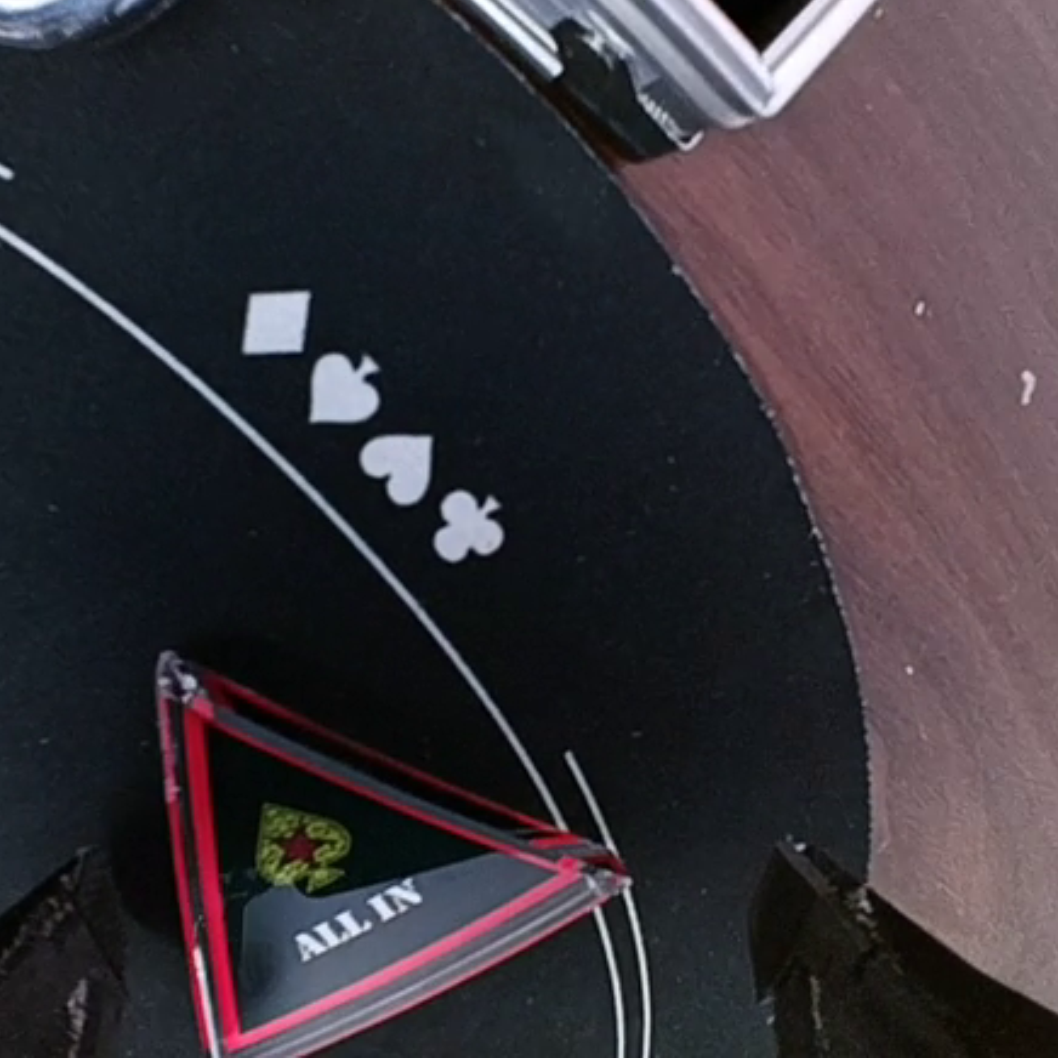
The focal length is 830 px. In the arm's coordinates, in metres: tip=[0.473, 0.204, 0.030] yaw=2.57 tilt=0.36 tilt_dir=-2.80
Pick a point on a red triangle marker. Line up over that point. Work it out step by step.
Red triangle marker: at (355, 886)
Spot straight below the gripper: (437, 884)
Offset right in the image ≈ -0.010 m
Offset up in the image ≈ 0.001 m
Image right, in the arm's axes = (cos(yaw), sin(yaw)) = (cos(2.57), sin(2.57)) = (-0.841, 0.541)
Image up, in the arm's axes = (-sin(yaw), cos(yaw)) = (-0.541, -0.841)
Move = offset right × image right + offset up × image up = -0.010 × (-0.841, 0.541) + 0.001 × (-0.541, -0.841) = (0.008, -0.006) m
New position = tip + move = (0.473, 0.204) + (0.008, -0.006) = (0.481, 0.198) m
Length of the move = √(0.008² + (-0.006)²) = 0.010 m
Lined up before the move (within 0.02 m)? 0.010 < 0.02, so yes
